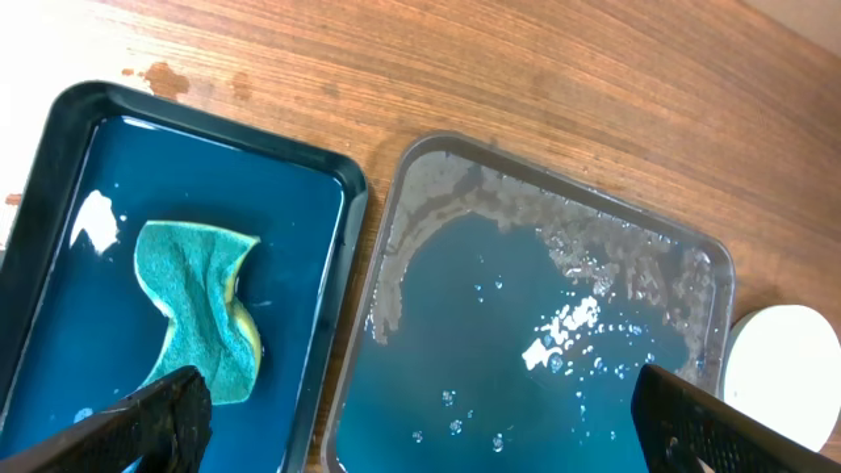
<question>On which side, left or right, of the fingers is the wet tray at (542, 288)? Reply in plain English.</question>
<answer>The wet tray at (542, 288) is positioned to the gripper's right.</answer>
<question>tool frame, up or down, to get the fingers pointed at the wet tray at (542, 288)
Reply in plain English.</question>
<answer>To aim directly at the wet tray at (542, 288), the end effector must shift, in its own frame, down.</answer>
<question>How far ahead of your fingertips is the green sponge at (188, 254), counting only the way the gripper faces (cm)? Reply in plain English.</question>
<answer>The gripper's remaining advance to be level with the green sponge at (188, 254) is 16.1 centimetres.</answer>
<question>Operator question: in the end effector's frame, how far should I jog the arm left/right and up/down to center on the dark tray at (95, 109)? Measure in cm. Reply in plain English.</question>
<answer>Aligning the claw with the dark tray at (95, 109) in the end effector's frame takes 20.1 centimetres left and 2.9 centimetres up.</answer>
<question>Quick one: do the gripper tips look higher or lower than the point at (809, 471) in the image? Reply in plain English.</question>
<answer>The gripper tips are higher in the image.</answer>
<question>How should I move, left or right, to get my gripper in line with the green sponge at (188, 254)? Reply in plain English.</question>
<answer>Relative to the gripper, the green sponge at (188, 254) is on the left.</answer>
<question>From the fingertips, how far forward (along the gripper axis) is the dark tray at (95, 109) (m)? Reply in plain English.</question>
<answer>The fingertips would draw even with the dark tray at (95, 109) after a forward move of 0.196 metres.</answer>
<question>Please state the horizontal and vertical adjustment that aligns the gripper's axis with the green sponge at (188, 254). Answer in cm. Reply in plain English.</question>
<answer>The sideways and vertical offset from the gripper's axis to the green sponge at (188, 254) is 14.4 centimetres left and 5.3 centimetres down.</answer>
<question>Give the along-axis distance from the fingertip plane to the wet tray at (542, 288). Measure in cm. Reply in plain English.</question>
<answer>Moving straight along its axis, the tool tip reaches the level of the wet tray at (542, 288) after 25.9 centimetres.</answer>
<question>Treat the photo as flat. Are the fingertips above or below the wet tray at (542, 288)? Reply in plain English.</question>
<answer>The fingertips appear below the wet tray at (542, 288) in the photo.</answer>
